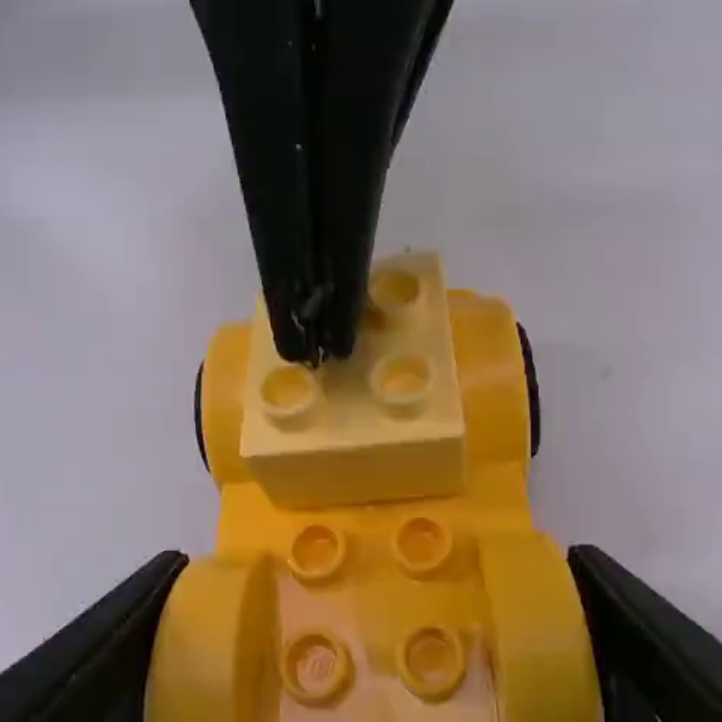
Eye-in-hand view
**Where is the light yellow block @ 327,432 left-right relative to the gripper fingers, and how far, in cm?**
left: 0.8 centimeters

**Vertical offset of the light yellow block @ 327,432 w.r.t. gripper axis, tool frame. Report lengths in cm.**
up: 2.8 centimeters

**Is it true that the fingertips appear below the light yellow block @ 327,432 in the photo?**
yes

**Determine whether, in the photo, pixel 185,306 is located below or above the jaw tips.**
above

